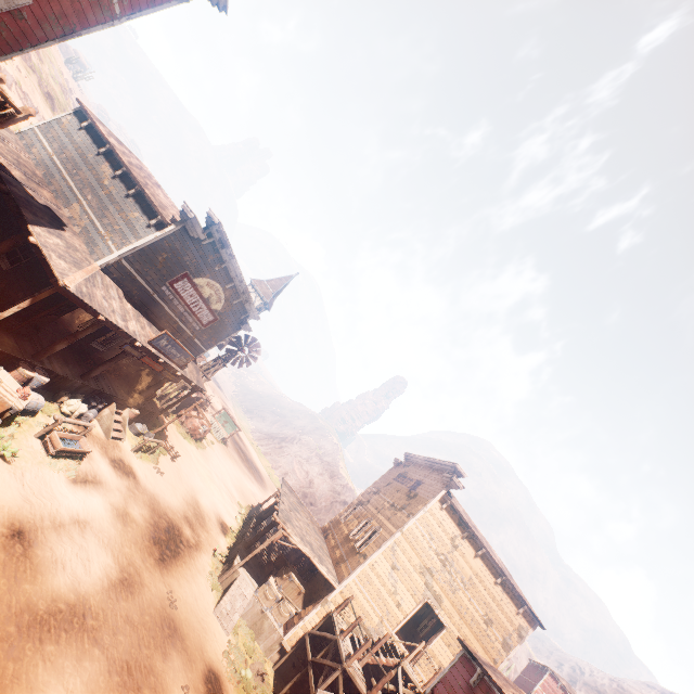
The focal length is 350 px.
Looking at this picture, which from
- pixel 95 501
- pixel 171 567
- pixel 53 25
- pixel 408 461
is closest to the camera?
pixel 53 25

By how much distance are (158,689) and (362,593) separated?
9.98m

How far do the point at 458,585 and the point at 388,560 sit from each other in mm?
3826

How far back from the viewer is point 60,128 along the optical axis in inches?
579

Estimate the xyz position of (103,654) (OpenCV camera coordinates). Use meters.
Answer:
(-5.83, 7.36, 8.30)

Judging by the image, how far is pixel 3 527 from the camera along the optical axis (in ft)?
26.4

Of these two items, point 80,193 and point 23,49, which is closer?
point 23,49

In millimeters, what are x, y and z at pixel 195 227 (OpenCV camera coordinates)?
(-5868, -4648, 13461)

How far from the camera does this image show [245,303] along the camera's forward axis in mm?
20188

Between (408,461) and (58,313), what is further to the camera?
(408,461)

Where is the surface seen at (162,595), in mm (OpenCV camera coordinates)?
(-6219, 8371, 11672)

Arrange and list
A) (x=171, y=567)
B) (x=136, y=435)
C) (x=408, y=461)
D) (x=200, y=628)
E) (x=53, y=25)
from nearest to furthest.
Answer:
1. (x=53, y=25)
2. (x=200, y=628)
3. (x=171, y=567)
4. (x=136, y=435)
5. (x=408, y=461)

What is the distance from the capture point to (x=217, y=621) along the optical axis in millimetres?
13727

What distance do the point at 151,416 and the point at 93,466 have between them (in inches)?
291

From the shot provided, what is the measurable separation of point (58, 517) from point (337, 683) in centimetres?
1240

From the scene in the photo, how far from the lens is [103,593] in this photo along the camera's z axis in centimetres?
946

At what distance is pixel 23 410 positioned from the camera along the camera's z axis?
35.7 feet

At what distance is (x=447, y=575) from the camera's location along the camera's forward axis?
17578 millimetres

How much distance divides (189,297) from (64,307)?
4997mm

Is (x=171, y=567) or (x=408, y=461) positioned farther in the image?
(x=408, y=461)

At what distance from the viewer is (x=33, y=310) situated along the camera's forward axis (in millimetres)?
12195

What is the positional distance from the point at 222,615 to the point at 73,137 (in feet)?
68.1

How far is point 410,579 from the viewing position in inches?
679
